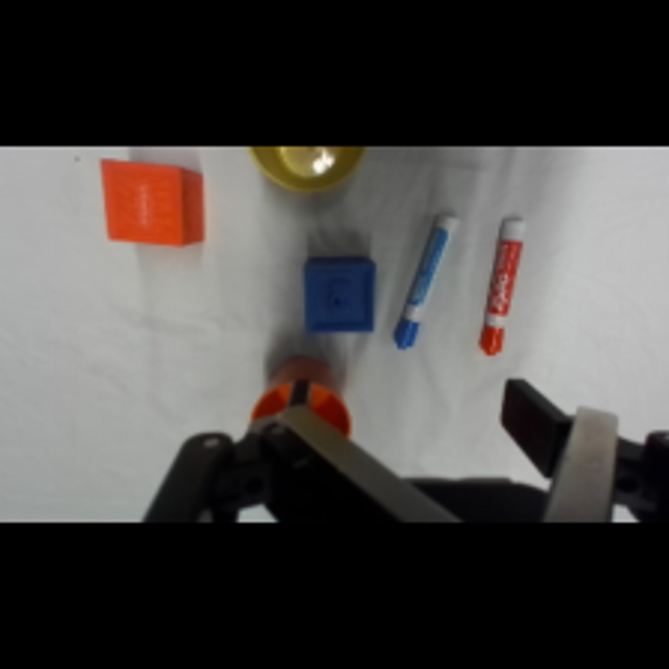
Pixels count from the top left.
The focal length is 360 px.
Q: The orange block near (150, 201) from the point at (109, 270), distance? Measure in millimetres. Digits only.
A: 101
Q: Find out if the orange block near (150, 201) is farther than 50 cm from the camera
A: Nope
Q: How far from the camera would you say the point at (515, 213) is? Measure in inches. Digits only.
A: 13.0
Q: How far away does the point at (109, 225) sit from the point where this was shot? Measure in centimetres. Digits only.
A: 27.0
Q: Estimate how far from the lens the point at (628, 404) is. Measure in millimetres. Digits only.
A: 394
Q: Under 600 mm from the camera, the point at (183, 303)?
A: Yep
